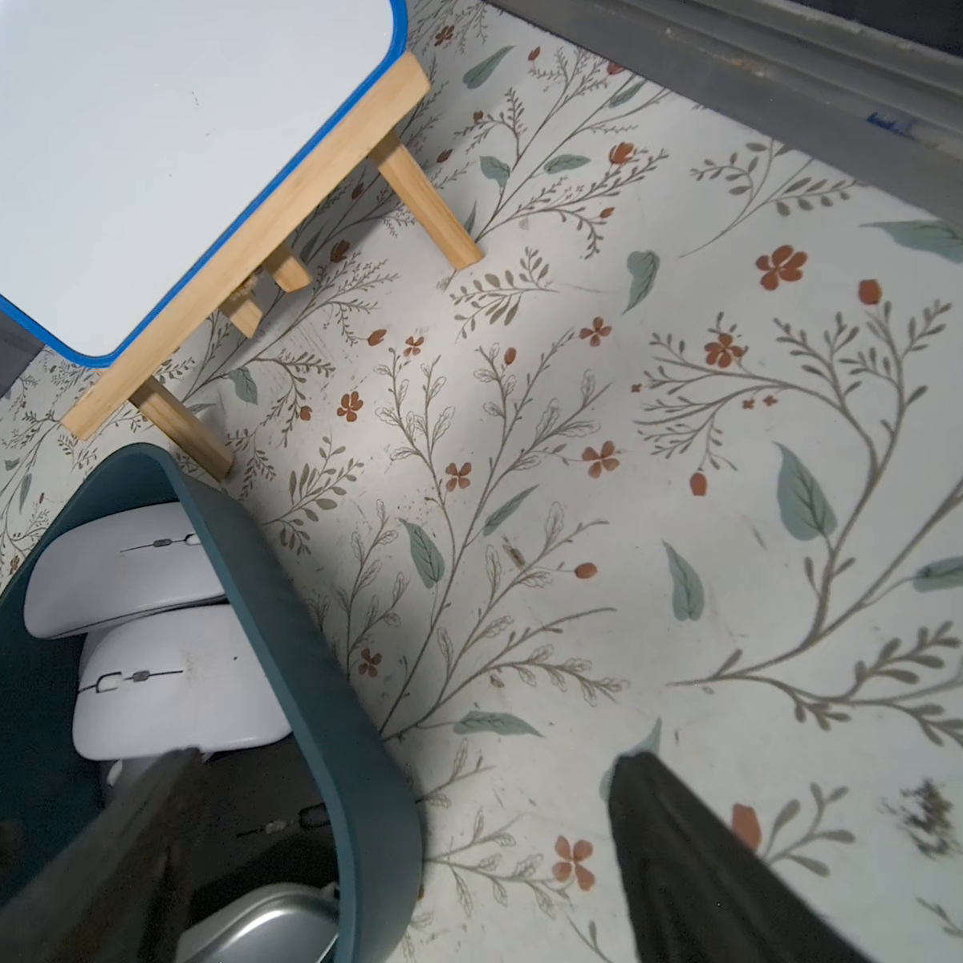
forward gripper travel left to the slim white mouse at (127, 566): 152 mm
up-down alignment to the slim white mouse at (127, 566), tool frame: Down: 68 mm
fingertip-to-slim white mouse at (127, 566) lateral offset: Left: 140 mm
